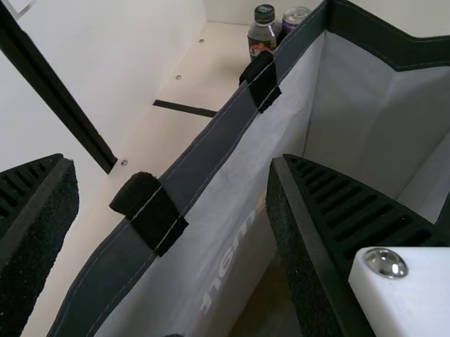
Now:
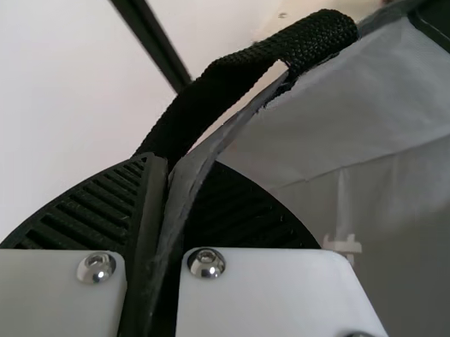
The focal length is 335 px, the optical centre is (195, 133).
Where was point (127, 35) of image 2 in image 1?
[34, 96]
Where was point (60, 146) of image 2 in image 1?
out of view
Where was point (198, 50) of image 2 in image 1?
[103, 108]
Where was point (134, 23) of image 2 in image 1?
[40, 86]
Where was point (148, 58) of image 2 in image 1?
[55, 116]
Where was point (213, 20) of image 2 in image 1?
[115, 82]
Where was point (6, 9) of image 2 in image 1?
out of view
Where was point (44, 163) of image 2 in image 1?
out of view
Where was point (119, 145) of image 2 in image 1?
hidden
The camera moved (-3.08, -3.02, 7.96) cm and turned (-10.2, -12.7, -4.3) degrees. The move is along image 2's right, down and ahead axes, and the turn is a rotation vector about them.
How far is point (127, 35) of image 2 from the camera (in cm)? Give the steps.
Match in image 1: (34, 96)
Lens distortion: small
Without the rotation = (34, 96) rotated by (10.2, 12.7, 4.3) degrees = (119, 30)
Disparity in x = 119 − 127 = -8 px, too small to triangulate
Depth ≈ 43.6 cm
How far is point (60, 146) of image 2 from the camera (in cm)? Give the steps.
Match in image 1: out of view, so can't triangulate
Depth ≈ 42.2 cm
